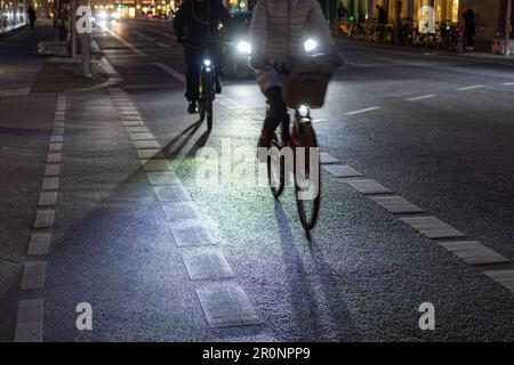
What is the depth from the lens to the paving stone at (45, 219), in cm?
737.5
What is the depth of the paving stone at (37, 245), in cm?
657.8
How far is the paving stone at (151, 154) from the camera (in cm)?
1061.7
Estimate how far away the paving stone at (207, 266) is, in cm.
596.9
